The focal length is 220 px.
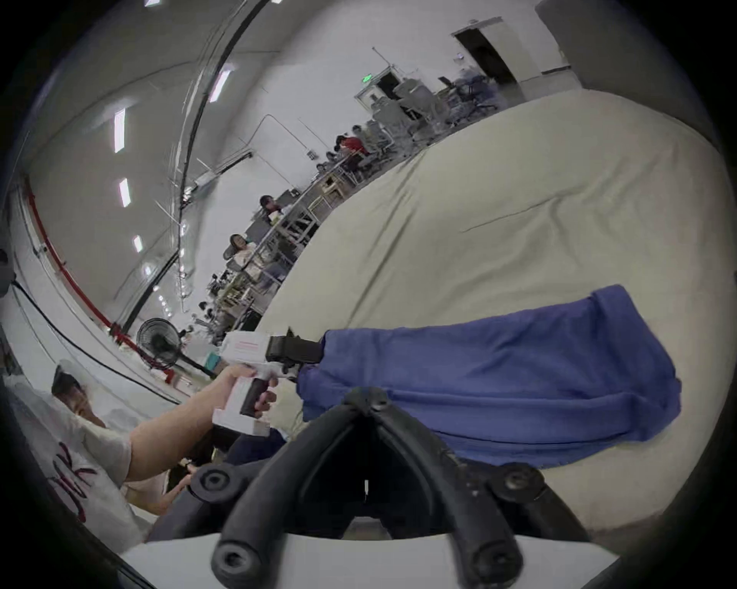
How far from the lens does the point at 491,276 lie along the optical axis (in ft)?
1.009

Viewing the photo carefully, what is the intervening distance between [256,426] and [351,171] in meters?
5.278

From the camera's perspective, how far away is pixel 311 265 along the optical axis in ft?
3.403

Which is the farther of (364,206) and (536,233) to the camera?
(364,206)

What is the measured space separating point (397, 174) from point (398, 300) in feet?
2.921

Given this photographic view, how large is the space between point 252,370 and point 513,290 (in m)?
0.449

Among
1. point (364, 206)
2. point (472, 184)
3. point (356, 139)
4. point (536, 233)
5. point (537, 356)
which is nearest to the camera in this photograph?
point (537, 356)

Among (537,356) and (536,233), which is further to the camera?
(536,233)

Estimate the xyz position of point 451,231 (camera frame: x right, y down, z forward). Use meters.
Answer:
(0.181, -0.140, 0.444)

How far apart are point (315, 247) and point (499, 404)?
3.899 ft

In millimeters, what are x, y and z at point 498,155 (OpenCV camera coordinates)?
(390, -419, 493)

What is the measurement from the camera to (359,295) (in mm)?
543

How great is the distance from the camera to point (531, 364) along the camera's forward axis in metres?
0.194

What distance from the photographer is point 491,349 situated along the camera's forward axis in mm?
236

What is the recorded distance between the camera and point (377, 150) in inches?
165.58

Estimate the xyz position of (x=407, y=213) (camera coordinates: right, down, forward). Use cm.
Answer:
(12.0, -25.4, 64.5)

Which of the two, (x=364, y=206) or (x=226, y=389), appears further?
(x=364, y=206)

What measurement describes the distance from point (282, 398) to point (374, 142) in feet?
17.518

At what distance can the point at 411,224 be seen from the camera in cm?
58.5

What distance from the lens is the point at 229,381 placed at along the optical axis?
332 millimetres

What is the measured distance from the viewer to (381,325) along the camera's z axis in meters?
0.422

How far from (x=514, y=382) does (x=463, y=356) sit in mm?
76

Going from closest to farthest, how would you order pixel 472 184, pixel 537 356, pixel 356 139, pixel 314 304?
pixel 537 356 < pixel 472 184 < pixel 314 304 < pixel 356 139
